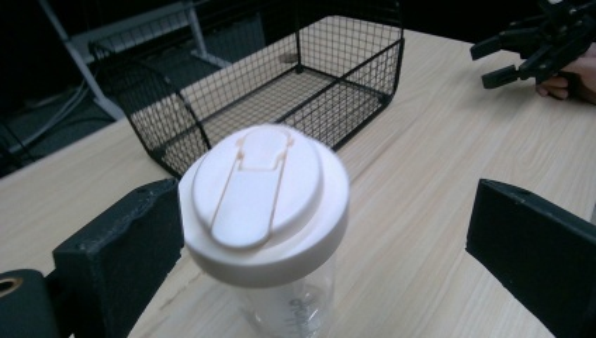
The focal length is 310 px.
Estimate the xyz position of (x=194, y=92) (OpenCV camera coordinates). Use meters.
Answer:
(-0.189, -0.140, 0.556)

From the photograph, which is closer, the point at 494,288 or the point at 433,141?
the point at 494,288

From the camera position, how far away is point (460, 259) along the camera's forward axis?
28.9 centimetres

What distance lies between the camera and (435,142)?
0.409 m

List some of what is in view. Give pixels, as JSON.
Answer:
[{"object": "white lid", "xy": [260, 190]}, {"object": "bottle", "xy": [271, 233]}]

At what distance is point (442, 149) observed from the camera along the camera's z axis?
39.9cm

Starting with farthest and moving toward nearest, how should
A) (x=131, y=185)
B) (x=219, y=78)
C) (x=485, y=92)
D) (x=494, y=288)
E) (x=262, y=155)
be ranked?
1. (x=219, y=78)
2. (x=485, y=92)
3. (x=131, y=185)
4. (x=494, y=288)
5. (x=262, y=155)

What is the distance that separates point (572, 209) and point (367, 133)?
0.242m

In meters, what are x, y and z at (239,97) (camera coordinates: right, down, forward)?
(-0.100, -0.122, 0.521)

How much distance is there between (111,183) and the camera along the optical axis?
0.407m

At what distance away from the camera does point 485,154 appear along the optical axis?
0.386 m

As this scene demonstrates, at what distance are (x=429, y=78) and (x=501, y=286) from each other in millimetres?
372

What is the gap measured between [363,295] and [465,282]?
9.3 centimetres

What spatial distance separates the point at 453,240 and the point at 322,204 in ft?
0.725

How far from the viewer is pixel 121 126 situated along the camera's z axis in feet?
1.648

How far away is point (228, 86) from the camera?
0.562 m

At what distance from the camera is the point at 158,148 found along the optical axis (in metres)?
0.414

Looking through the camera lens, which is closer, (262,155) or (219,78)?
(262,155)
